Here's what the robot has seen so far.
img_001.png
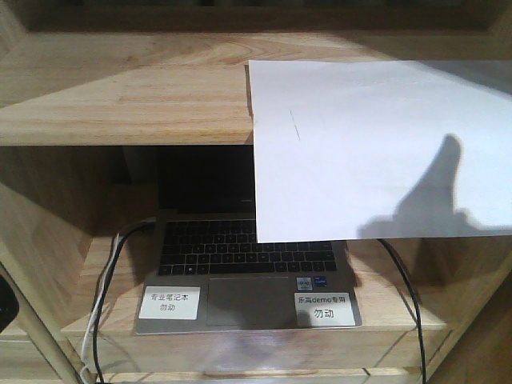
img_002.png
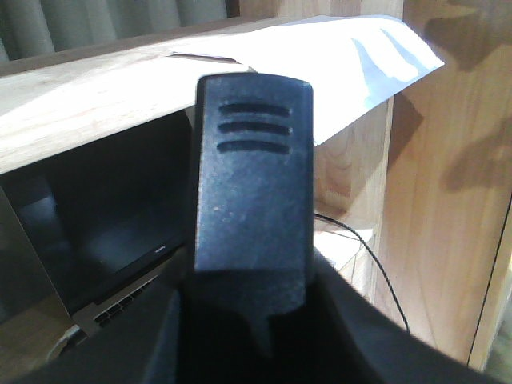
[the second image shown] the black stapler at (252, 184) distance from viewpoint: 3.7 inches
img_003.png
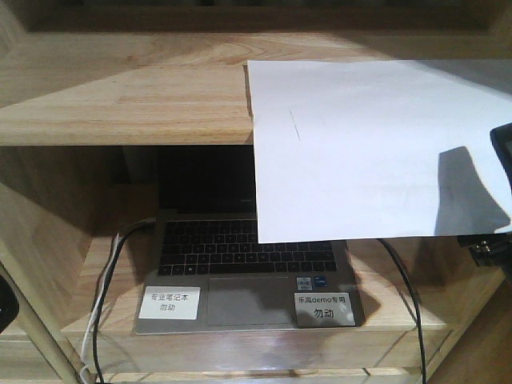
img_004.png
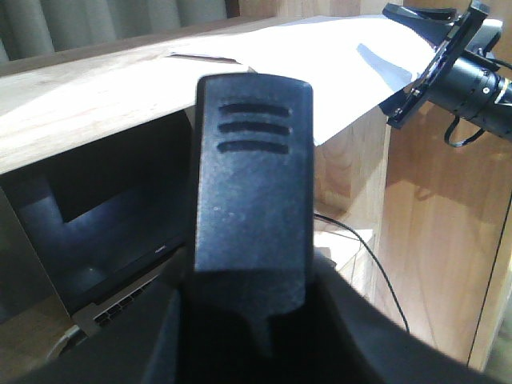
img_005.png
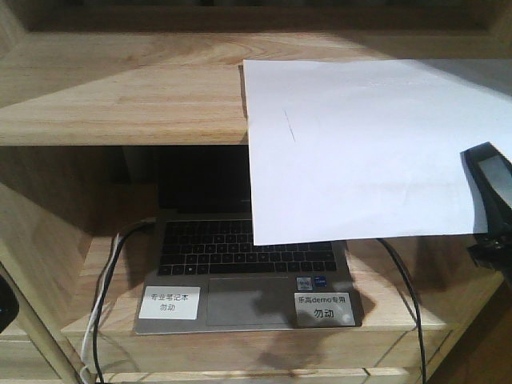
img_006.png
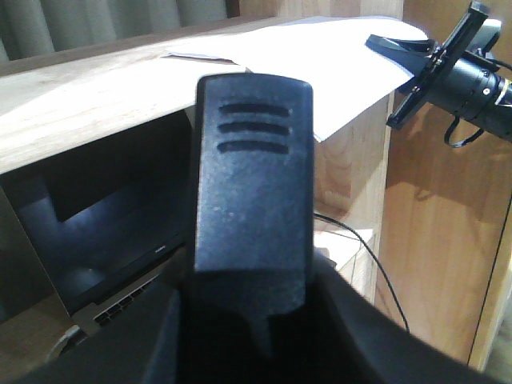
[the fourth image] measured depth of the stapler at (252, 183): 3.8 inches
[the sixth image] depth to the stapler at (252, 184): 3.9 inches
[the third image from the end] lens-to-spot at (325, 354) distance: 2.6 inches
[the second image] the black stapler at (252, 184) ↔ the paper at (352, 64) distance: 14.3 inches
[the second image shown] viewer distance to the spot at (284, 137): 3.8 inches
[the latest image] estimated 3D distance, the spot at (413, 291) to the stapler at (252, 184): 32.8 inches
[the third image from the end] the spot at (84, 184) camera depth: 21.3 inches
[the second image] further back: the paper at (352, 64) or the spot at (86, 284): the spot at (86, 284)
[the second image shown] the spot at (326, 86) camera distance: 14.9 inches
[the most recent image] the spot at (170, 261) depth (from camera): 4.1 inches
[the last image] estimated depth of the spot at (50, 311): 22.5 inches
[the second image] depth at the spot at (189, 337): 2.8 inches
